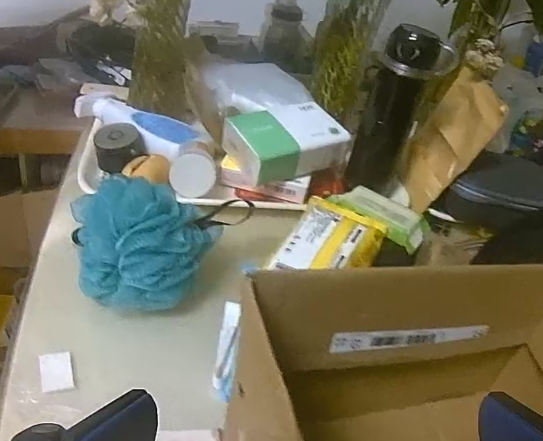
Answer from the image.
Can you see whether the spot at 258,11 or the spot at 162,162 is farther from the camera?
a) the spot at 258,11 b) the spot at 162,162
a
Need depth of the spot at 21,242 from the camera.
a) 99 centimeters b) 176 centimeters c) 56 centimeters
a
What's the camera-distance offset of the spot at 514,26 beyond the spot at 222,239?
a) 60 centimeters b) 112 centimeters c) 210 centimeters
a
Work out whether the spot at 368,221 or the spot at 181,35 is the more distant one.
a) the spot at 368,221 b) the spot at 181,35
b
